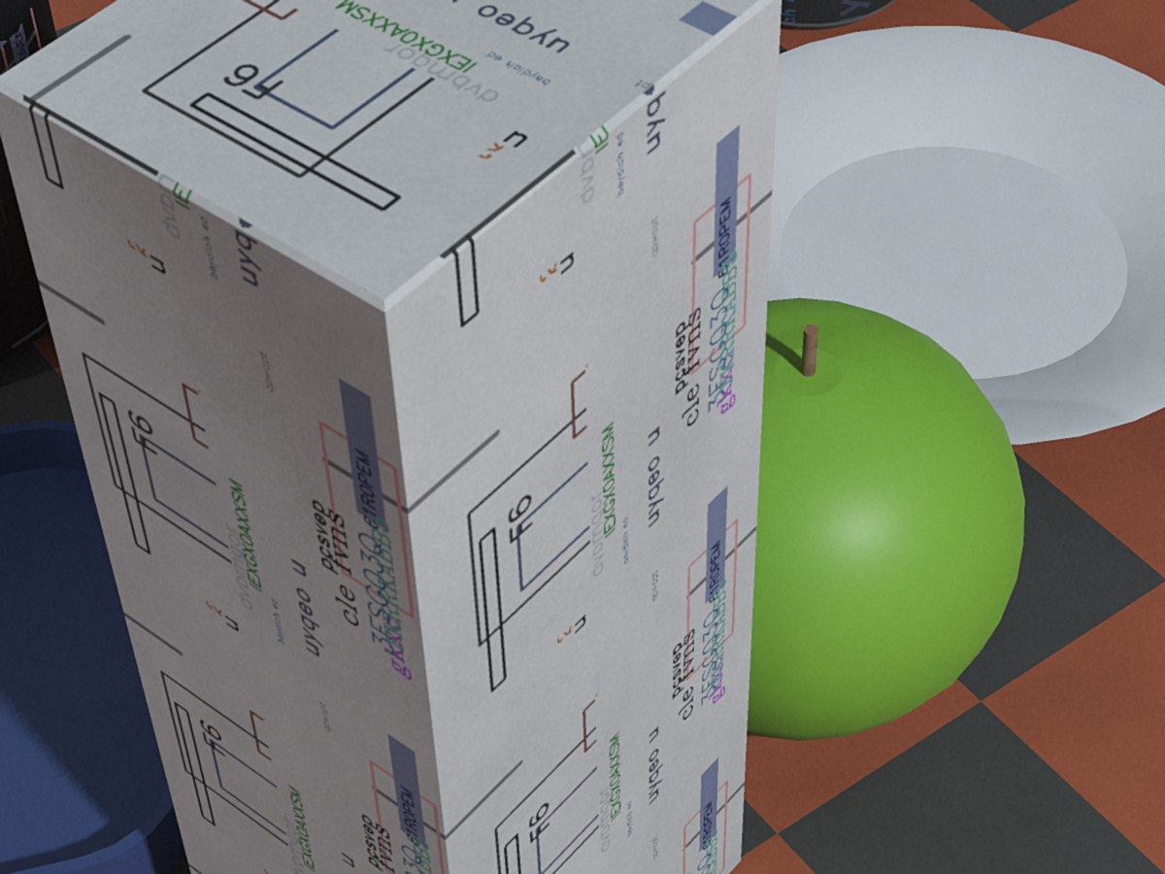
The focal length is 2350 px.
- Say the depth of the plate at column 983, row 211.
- It's roughly 541 millimeters from the lens.
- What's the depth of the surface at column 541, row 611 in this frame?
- I'd estimate 313 millimeters.
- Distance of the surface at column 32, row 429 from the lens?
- About 485 millimeters.
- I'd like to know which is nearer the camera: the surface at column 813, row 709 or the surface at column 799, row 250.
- Looks like the surface at column 813, row 709.
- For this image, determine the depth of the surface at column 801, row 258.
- The depth is 531 millimeters.
